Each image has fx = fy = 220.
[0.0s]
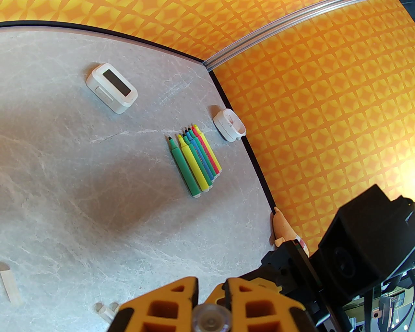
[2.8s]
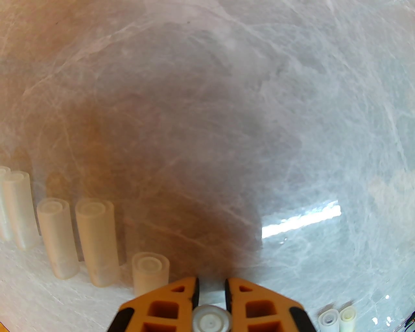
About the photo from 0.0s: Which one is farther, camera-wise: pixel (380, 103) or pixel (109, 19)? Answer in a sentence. It's pixel (380, 103).
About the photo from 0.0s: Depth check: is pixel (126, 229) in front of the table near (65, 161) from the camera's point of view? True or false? false
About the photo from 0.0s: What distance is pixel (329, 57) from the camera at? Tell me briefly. Looks like 0.564 metres.
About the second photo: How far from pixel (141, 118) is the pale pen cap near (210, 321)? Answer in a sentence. It comes to 0.073 metres.
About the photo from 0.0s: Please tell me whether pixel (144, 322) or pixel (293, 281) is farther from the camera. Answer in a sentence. Pixel (293, 281) is deeper.
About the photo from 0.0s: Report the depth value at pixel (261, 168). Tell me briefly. Maybe 0.782 metres.
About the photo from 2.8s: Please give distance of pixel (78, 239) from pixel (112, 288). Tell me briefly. Looks like 0.032 metres.
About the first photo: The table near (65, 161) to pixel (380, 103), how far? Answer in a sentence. It comes to 0.847 metres.
